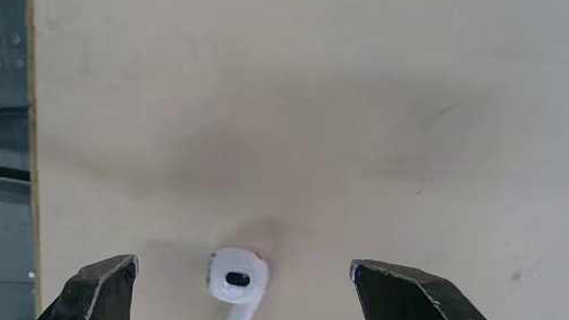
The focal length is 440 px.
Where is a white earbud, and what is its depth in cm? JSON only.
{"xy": [238, 273], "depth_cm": 12.0}
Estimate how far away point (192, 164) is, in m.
0.113
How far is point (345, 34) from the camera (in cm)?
10.0
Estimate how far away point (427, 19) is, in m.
0.098
